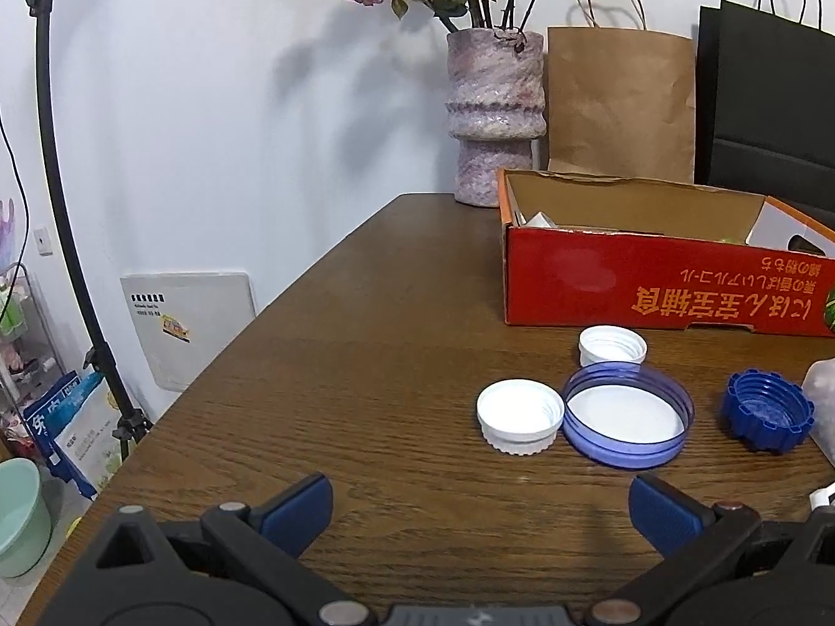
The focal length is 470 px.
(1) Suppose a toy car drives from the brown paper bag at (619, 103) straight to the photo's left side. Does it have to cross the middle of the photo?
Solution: yes
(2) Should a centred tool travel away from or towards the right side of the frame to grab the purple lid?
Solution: towards
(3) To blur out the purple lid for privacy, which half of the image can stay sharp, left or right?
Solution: left
